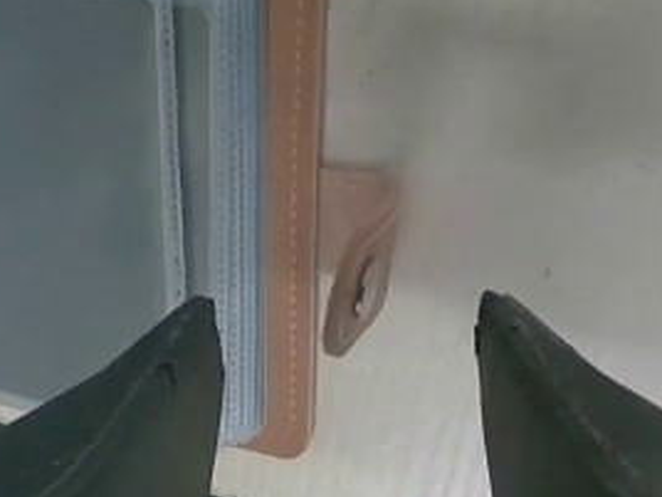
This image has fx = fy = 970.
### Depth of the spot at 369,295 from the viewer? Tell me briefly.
Estimated at 18.2 centimeters.

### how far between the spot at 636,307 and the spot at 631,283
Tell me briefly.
Close to 0.5 centimeters.

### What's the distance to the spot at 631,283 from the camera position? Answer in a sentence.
I'd say 17.0 centimeters.

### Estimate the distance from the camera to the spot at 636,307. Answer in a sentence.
It's roughly 17.2 centimeters from the lens.

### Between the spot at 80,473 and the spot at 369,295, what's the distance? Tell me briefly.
Somewhere around 10.5 centimeters.

